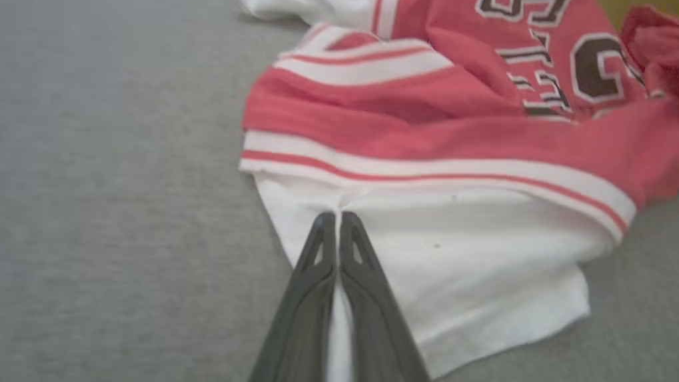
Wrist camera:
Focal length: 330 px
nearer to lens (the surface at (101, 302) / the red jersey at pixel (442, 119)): the surface at (101, 302)
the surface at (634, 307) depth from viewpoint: 13 centimeters
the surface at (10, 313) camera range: 9 centimeters
